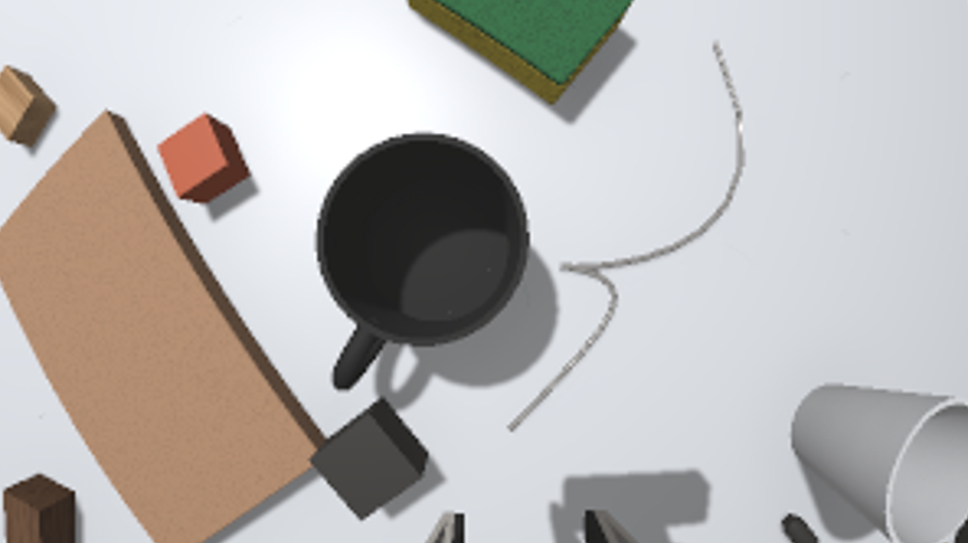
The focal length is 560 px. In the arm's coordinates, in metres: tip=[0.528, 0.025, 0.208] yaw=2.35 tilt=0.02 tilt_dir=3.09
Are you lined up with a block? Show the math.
Block: pixel (371, 459)
Going straight down, the gripper lands at: (495, 382)
Offset right in the image ≈ -0.062 m
Offset up in the image ≈ -0.031 m
Image right, in the arm's axes = (cos(yaw), sin(yaw)) = (cos(2.35), sin(2.35)) = (-0.703, 0.711)
Image up, in the arm's axes = (-sin(yaw), cos(yaw)) = (-0.711, -0.703)
Move = offset right · image right + offset up · image up = -0.062 · (-0.703, 0.711) + (-0.031) · (-0.711, -0.703) = (0.066, -0.022) m
Goal = tip + move = (0.528, 0.025) + (0.066, -0.022) = (0.594, 0.003) m
Distance to move = √(0.066² + (-0.022)²) = 0.070 m
Lined up (within 0.02 m)? 0.070 ≥ 0.02, so no
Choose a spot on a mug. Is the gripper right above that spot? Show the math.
Mug: pixel (420, 246)
Going straight down, the gripper lands at: (495, 382)
Offset right in the image ≈ -0.041 m
Offset up in the image ≈ 0.073 m
Image right, in the arm's axes = (cos(yaw), sin(yaw)) = (cos(2.35), sin(2.35)) = (-0.703, 0.711)
Image up, in the arm's axes = (-sin(yaw), cos(yaw)) = (-0.711, -0.703)
Move = offset right · image right + offset up · image up = -0.041 · (-0.703, 0.711) + 0.073 · (-0.711, -0.703) = (-0.023, -0.080) m
Goal = tip + move = (0.528, 0.025) + (-0.023, -0.080) = (0.505, -0.055) m
Distance to move = √((-0.023)² + (-0.080)²) = 0.083 m
Lined up (within 0.02 m)? 0.083 ≥ 0.02, so no
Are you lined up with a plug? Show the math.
Plug: pixel (802, 538)
Going straight down, the gripper lands at: (495, 382)
Offset right in the image ≈ 0.198 m
Offset up in the image ≈ -0.104 m
Image right, in the arm's axes = (cos(yaw), sin(yaw)) = (cos(2.35), sin(2.35)) = (-0.703, 0.711)
Image up, in the arm's axes = (-sin(yaw), cos(yaw)) = (-0.711, -0.703)
Move = offset right · image right + offset up · image up = 0.198 · (-0.703, 0.711) + (-0.104) · (-0.711, -0.703) = (-0.065, 0.214) m
Goal = tip + move = (0.528, 0.025) + (-0.065, 0.214) = (0.463, 0.239) m
Distance to move = √((-0.065)² + 0.214²) = 0.224 m
Lined up (within 0.02 m)? 0.224 ≥ 0.02, so no
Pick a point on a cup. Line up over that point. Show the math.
Cup: pixel (871, 453)
Going straight down, the gripper lands at: (495, 382)
Offset right in the image ≈ 0.178 m
Offset up in the image ≈ -0.022 m
Image right, in the arm's axes = (cos(yaw), sin(yaw)) = (cos(2.35), sin(2.35)) = (-0.703, 0.711)
Image up, in the arm's axes = (-sin(yaw), cos(yaw)) = (-0.711, -0.703)
Move = offset right · image right + offset up · image up = 0.178 · (-0.703, 0.711) + (-0.022) · (-0.711, -0.703) = (-0.109, 0.142) m
Goal = tip + move = (0.528, 0.025) + (-0.109, 0.142) = (0.419, 0.167) m
Distance to move = √((-0.109)² + 0.142²) = 0.179 m
Lined up before the move (within 0.02 m)? 0.179 ≥ 0.02, so no
